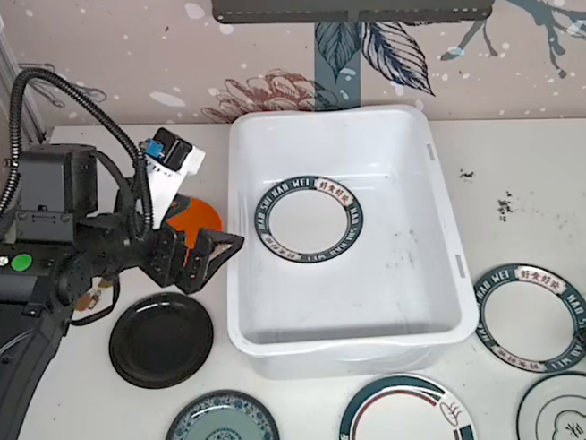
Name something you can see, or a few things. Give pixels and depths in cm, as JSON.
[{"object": "white plate black flower outline", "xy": [581, 436], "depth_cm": 86.3}, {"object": "white plastic bin", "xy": [345, 262], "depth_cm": 104.0}]
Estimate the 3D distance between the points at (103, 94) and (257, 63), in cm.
30.2
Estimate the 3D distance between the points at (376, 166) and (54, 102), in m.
0.62
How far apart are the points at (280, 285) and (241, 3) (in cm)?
42.7
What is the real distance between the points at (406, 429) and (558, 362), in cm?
24.1
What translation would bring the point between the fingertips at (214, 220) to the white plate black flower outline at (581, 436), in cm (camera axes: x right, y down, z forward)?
46.8, 29.3, 12.4
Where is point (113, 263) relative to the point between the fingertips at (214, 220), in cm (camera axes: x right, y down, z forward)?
-7.7, 3.4, -12.4
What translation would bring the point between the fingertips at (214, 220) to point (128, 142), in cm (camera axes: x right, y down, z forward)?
-6.4, -8.1, -11.8
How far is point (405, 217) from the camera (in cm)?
109.1
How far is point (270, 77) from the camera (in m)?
1.20
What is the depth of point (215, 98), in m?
1.24
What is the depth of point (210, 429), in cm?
86.9
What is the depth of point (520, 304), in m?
0.99
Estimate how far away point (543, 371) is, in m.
0.91
